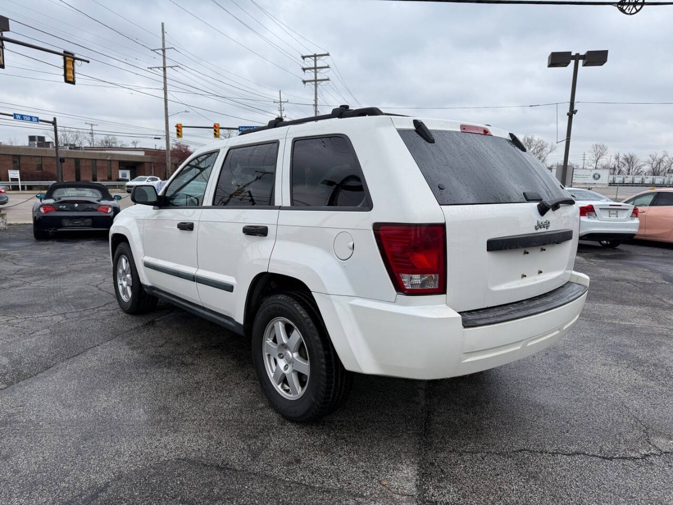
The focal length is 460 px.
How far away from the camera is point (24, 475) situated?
244cm

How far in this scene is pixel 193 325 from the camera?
4973 millimetres

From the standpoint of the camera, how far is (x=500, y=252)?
2.62 m

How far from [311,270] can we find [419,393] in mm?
1396

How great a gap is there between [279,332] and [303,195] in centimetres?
90

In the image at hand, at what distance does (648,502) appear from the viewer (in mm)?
2236

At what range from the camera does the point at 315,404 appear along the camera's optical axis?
8.96 feet

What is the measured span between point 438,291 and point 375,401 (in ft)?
4.10

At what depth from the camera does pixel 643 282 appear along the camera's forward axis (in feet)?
24.5

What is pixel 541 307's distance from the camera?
280 cm

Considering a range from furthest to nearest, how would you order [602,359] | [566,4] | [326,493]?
[566,4]
[602,359]
[326,493]

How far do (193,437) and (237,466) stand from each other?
43cm

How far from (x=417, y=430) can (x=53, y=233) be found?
481 inches

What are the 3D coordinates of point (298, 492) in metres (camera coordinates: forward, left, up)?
(2.32, 0.19, -1.20)

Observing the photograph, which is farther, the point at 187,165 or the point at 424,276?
the point at 187,165

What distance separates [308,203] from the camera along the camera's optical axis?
2.87 meters

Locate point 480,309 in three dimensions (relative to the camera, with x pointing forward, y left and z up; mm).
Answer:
(2566, -800, -313)

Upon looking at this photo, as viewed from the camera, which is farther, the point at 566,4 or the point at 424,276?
the point at 566,4

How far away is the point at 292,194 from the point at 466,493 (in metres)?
1.96

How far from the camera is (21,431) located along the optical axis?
2.87 meters

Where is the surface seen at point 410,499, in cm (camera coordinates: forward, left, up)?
(227, -36, -121)

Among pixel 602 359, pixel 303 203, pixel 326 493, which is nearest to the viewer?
pixel 326 493

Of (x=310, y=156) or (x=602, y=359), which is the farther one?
(x=602, y=359)
